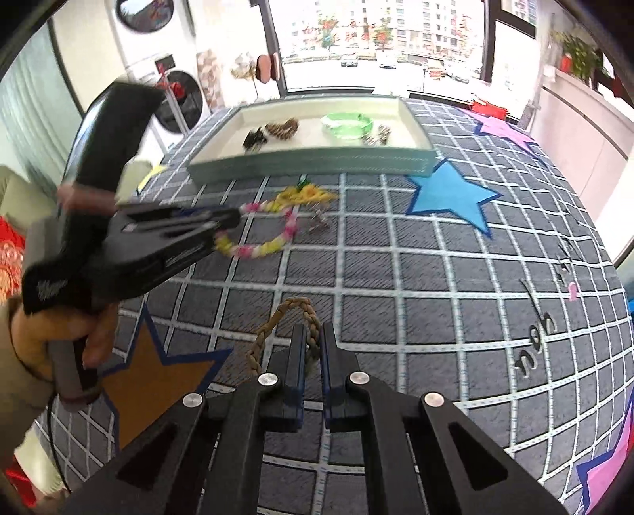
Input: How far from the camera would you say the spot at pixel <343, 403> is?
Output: 67 millimetres.
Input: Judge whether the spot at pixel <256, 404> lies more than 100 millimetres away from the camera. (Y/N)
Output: N.
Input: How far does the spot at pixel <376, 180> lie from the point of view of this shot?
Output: 237 millimetres.
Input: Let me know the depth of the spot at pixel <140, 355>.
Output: 158 millimetres.
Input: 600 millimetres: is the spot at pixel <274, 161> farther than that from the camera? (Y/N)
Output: N.
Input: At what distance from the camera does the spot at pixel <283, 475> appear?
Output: 106 millimetres.
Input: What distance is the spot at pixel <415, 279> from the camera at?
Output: 168 millimetres.
